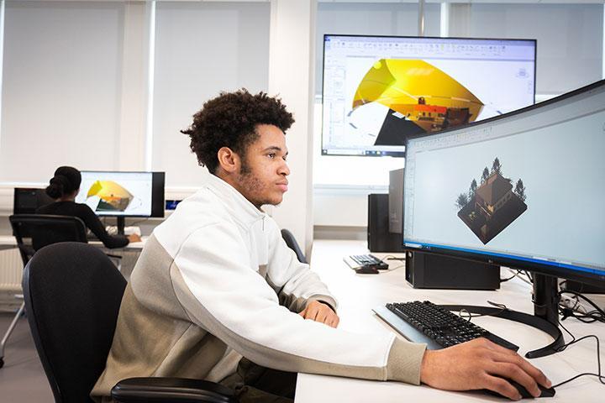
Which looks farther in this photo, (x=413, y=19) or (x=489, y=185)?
(x=413, y=19)

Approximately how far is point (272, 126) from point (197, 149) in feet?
0.72

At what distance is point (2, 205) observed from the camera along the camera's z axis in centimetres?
360

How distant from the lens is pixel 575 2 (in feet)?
10.8

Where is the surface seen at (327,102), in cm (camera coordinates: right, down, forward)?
(16, -64, 268)

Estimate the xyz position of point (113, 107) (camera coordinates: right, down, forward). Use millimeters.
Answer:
(-1704, -846, 3744)

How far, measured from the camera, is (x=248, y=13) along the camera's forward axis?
365cm

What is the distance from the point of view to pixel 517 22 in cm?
339

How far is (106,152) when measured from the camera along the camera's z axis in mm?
3740

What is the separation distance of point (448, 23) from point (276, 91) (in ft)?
5.50

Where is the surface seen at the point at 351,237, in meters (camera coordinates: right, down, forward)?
(0.37, 0.27, 3.16)

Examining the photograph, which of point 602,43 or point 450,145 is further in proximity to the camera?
point 602,43

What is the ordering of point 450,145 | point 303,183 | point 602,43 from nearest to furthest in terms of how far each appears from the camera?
1. point 450,145
2. point 303,183
3. point 602,43

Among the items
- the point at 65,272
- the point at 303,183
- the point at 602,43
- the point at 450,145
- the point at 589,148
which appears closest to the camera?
the point at 589,148

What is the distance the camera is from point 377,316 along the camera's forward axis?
3.47 feet

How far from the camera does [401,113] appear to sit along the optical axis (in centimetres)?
268

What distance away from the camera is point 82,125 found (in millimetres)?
3740

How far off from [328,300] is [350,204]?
2.00 meters

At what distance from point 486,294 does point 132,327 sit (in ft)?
3.52

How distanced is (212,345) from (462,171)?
782 mm

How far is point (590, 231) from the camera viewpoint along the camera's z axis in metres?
0.78

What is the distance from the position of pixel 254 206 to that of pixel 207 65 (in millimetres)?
2970

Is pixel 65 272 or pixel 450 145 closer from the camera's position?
pixel 65 272
